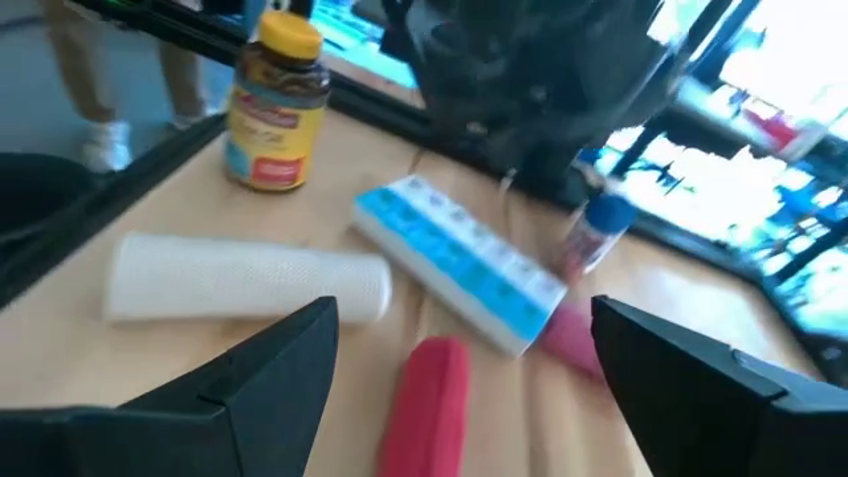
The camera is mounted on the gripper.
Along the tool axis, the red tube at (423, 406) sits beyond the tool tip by 10 centimeters.
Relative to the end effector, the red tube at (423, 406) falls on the left.
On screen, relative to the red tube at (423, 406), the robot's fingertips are higher.
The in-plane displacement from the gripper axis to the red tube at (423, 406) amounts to 2 centimeters left and 12 centimeters down.
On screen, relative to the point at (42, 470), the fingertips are higher.
